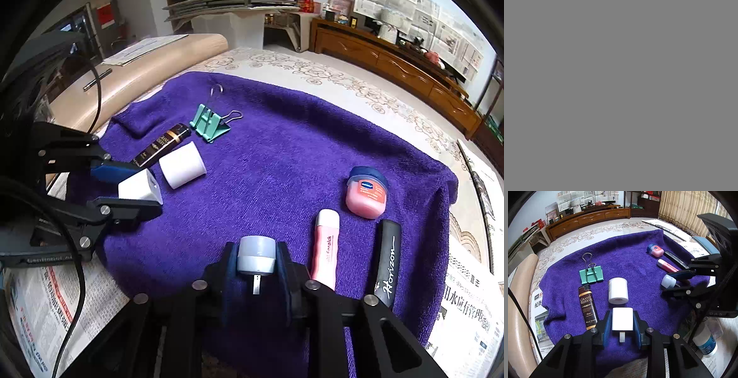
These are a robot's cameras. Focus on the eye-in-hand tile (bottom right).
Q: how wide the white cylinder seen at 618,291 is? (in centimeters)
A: Around 2.7 cm across.
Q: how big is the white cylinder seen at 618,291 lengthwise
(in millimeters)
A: About 39 mm.
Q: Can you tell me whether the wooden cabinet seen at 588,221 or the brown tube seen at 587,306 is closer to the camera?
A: That would be the brown tube.
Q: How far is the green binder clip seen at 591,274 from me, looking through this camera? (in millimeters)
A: It's roughly 151 mm from the lens.
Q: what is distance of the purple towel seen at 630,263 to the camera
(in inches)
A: 7.2 in from the camera.
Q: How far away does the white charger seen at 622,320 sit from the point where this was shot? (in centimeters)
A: Estimated at 10.0 cm.
